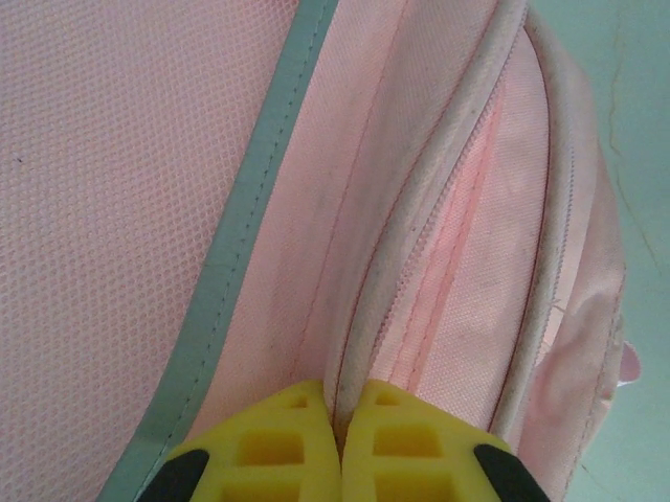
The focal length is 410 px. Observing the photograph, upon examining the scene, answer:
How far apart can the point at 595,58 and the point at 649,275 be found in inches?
5.86

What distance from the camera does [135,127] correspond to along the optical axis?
90 mm

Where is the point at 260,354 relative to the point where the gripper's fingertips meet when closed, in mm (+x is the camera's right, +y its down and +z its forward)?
(-19, -10, 3)

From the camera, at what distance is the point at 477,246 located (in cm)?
10.6

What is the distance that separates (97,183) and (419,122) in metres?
0.07

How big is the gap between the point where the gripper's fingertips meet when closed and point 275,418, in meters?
0.02

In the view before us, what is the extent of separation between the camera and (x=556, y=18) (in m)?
0.28

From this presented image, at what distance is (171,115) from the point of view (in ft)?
0.30

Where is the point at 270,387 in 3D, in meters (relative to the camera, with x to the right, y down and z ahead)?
(-0.015, 0.033, 0.098)

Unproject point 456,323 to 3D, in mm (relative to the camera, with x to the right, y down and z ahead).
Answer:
(31, 19, 104)

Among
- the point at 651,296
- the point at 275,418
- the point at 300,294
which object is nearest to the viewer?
the point at 275,418

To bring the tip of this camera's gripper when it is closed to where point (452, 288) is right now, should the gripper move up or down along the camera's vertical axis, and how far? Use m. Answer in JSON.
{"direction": "up", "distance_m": 0.025}

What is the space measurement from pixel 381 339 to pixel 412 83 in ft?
0.19

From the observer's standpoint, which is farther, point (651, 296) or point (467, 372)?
point (651, 296)

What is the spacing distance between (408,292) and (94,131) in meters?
0.07

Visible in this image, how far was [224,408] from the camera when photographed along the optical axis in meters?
0.09

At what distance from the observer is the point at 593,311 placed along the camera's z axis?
0.16 meters

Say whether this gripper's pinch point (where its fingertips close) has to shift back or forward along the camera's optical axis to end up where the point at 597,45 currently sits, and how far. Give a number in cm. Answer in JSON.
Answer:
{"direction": "forward", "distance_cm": 18.4}

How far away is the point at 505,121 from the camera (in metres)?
0.11

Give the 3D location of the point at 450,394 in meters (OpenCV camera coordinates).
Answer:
(0.029, 0.036, 0.103)

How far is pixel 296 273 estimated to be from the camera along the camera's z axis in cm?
10.0

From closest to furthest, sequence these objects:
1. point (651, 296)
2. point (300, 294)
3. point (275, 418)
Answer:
point (275, 418) < point (300, 294) < point (651, 296)

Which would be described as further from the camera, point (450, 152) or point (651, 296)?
point (651, 296)

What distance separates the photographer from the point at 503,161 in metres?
0.11

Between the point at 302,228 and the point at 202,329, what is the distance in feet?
0.11
